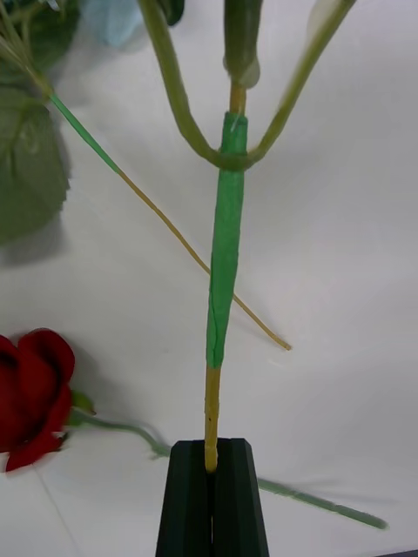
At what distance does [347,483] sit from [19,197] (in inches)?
11.65

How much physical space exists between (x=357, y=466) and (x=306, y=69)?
264 millimetres

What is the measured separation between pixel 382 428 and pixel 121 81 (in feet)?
0.913

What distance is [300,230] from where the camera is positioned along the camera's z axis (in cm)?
20.3

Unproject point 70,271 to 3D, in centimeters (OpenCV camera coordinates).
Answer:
(-8.5, -0.5, 21.6)

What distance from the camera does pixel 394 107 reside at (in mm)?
184

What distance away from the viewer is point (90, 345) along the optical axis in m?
0.230

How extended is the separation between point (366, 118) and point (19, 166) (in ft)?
0.642

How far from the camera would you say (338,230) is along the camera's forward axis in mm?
203

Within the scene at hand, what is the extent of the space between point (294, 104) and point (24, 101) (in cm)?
14.5

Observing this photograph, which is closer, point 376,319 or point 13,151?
point 13,151

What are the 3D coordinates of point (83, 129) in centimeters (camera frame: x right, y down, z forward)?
(-6.8, -8.5, 19.1)

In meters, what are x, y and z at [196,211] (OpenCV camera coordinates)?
(-0.005, -0.040, 0.203)

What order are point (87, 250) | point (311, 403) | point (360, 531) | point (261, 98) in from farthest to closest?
point (360, 531), point (311, 403), point (87, 250), point (261, 98)

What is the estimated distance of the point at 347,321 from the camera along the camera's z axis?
8.57 inches

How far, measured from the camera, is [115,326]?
22.5 cm

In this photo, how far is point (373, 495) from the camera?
25.4cm

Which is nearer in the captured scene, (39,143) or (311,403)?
(39,143)

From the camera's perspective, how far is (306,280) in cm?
21.2

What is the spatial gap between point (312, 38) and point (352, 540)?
13.74 inches

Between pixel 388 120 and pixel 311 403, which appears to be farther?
pixel 311 403

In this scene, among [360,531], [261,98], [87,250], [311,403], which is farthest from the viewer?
[360,531]

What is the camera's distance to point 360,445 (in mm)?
243
